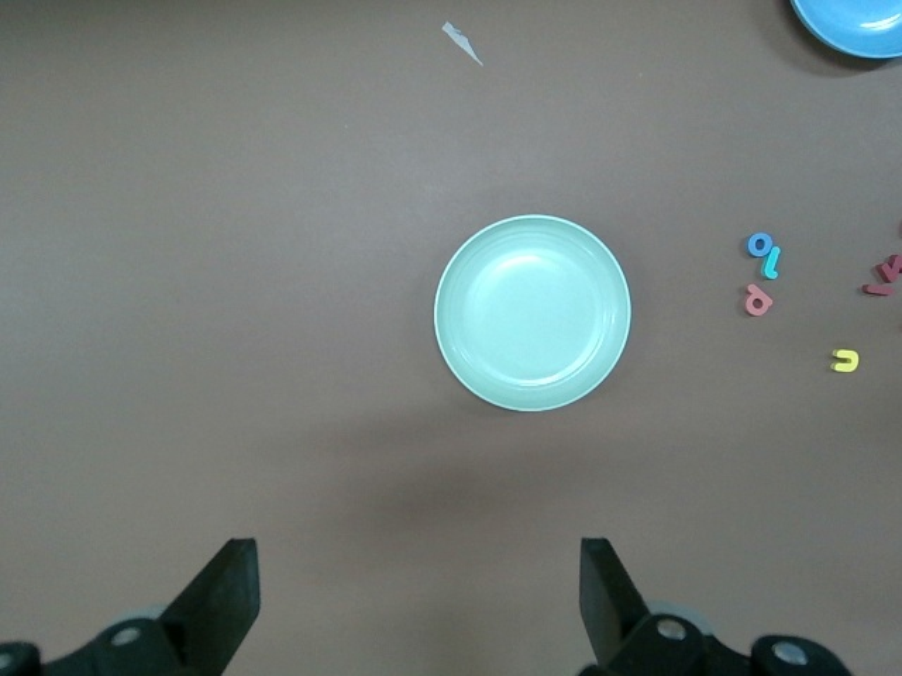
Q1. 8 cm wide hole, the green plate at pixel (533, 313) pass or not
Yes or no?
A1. No

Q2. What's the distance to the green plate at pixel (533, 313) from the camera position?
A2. Around 56.5 cm

